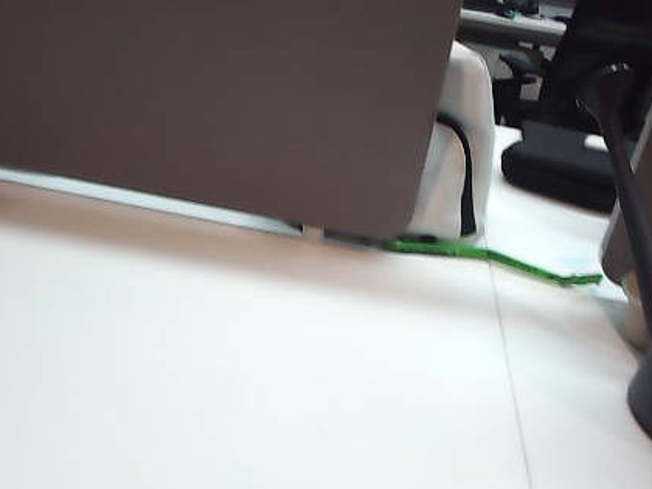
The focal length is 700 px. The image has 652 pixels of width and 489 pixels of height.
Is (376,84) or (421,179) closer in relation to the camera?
(376,84)

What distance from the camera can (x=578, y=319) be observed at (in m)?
0.70

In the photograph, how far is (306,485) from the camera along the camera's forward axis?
0.44 metres

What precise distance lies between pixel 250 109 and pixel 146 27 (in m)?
0.12

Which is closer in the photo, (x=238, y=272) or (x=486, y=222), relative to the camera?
(x=238, y=272)

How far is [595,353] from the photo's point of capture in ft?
2.11

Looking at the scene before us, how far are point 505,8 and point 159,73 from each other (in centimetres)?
344.7

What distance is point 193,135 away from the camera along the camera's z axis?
2.383ft

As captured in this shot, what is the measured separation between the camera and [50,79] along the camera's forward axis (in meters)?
0.72

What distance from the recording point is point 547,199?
1032 mm

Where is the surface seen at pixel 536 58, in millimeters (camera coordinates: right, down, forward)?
(1080, -955, 3637)

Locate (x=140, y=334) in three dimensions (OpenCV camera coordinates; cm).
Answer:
(-14.7, 7.1, 56.0)

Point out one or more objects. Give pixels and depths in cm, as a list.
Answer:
- divider (143, 42): 69.0 cm

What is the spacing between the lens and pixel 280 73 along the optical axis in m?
0.69

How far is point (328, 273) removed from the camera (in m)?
0.71

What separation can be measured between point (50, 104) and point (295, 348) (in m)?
0.38

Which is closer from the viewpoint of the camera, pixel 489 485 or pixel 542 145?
pixel 489 485

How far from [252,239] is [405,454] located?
13.27 inches
